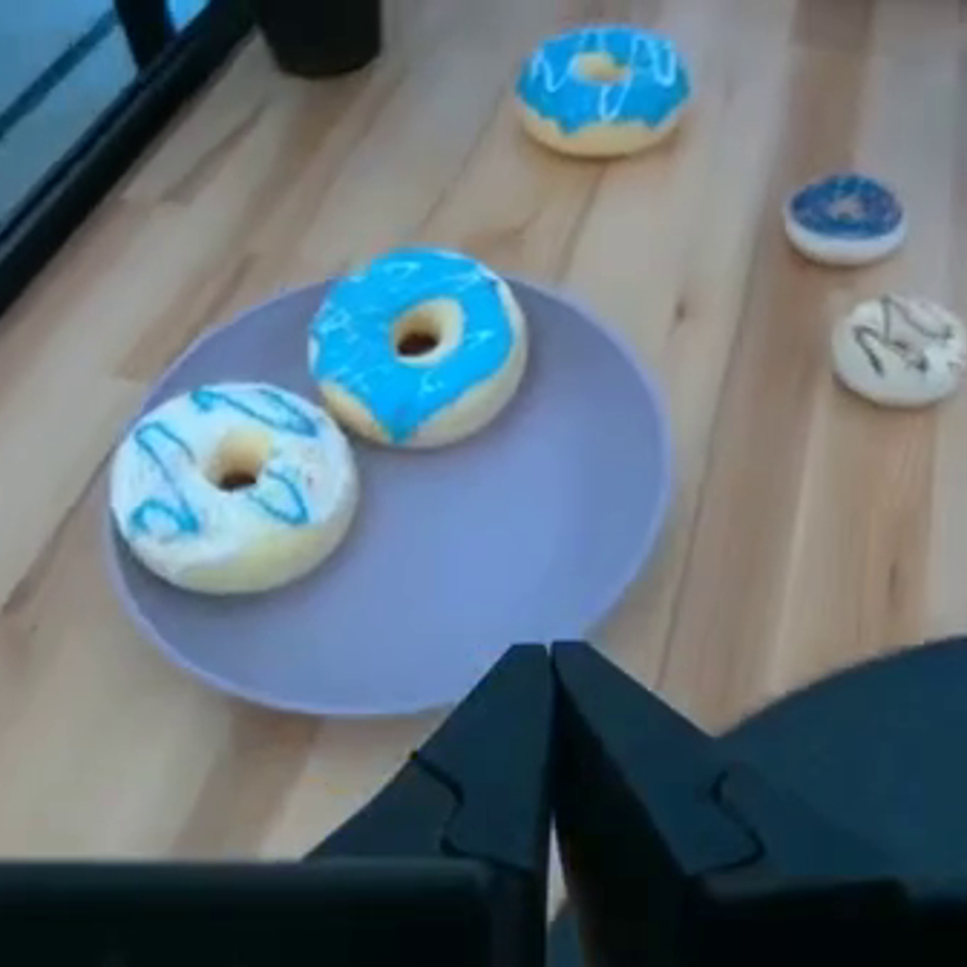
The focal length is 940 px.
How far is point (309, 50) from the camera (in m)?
0.51
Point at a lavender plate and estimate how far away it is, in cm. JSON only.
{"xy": [493, 556], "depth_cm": 32.1}
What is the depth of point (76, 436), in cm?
38.0
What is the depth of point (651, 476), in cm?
31.8
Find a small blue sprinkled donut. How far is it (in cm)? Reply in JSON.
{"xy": [844, 214], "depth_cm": 39.7}
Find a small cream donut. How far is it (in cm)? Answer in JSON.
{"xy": [237, 484], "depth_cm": 32.7}
